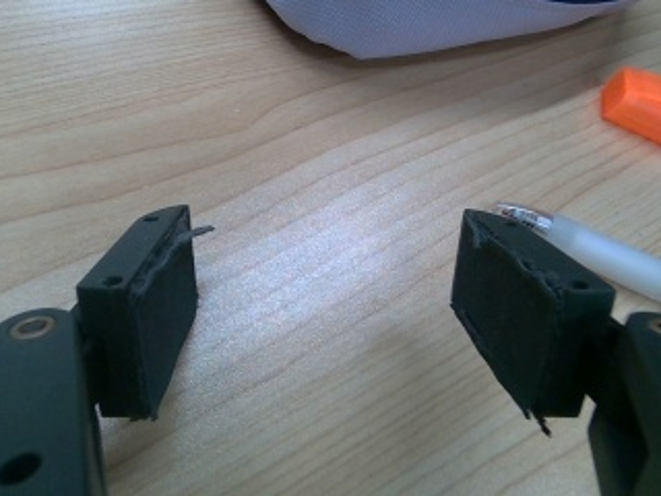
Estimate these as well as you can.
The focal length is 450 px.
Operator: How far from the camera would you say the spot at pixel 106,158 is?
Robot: 115 millimetres
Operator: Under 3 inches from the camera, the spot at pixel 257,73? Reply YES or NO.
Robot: NO
